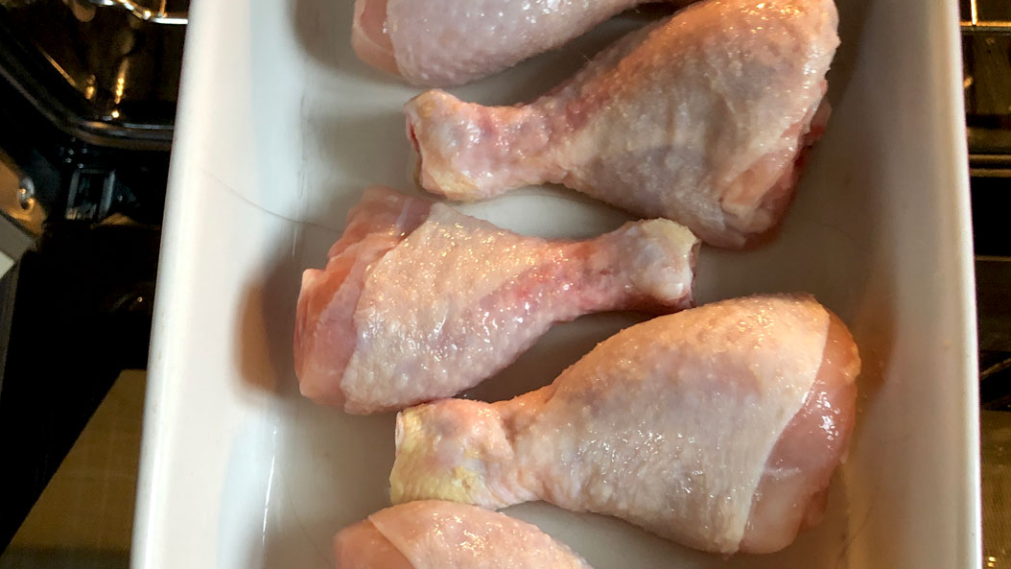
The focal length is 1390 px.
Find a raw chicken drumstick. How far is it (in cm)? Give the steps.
Location: (663, 427)
Edges: (394, 469), (853, 400)
Span in pixels = sqrt((853 - 394)**2 + (469 - 400)**2) = 464 px
Physical span ~ 13.1 cm
Depth = focal length * physical span / span in pixels = 1390 * 13.1 / 464 = 39.2 cm
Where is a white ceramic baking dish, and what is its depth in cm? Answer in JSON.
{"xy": [832, 246], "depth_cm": 42.4}
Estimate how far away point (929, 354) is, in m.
0.377
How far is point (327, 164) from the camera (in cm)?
44.6
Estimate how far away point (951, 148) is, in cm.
37.9
